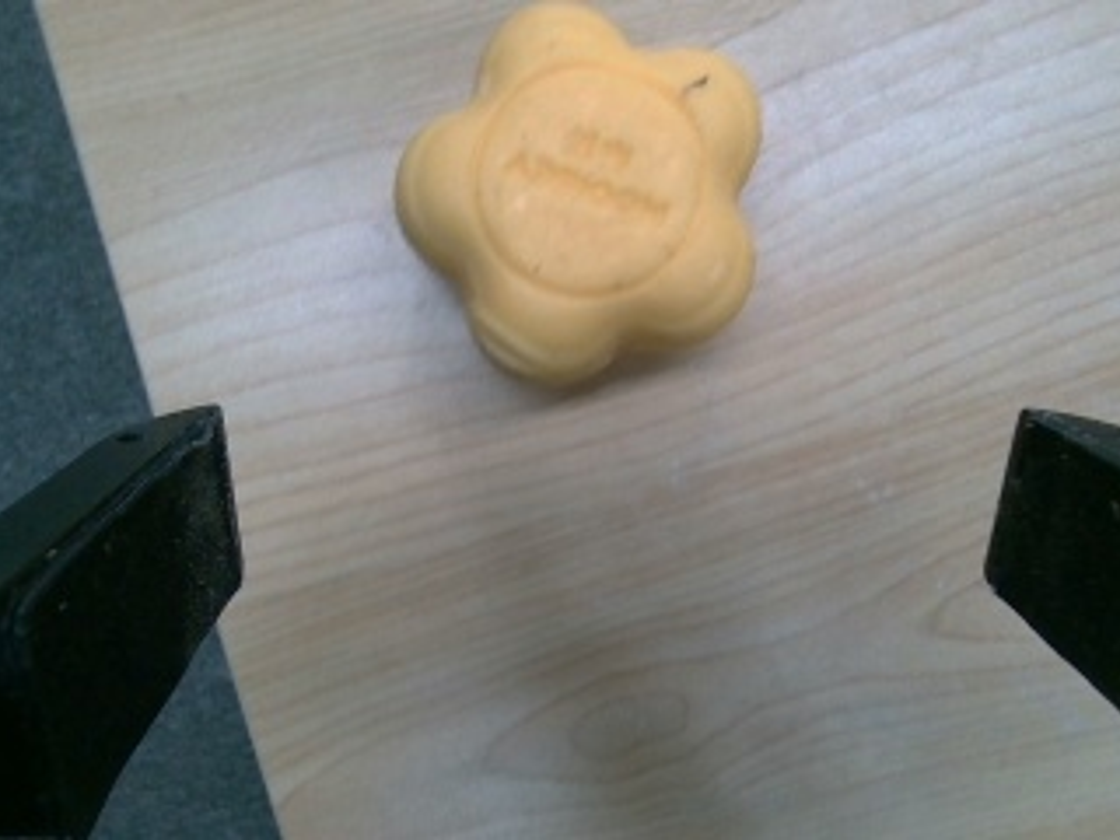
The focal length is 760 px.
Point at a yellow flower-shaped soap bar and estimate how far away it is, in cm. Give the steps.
Pixel: (572, 183)
Edges: (483, 345), (708, 54)
Size in pixels = sqrt((708 - 483)^2 + (345 - 54)^2) = 368 px
Actual size: about 6.1 cm
Distance from the camera = focal length * actual size / size in pixels = 760 * 6.1 / 368 = 12.6 cm
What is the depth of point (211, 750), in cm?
82.8
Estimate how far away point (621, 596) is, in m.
0.159
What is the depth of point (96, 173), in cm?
15.9
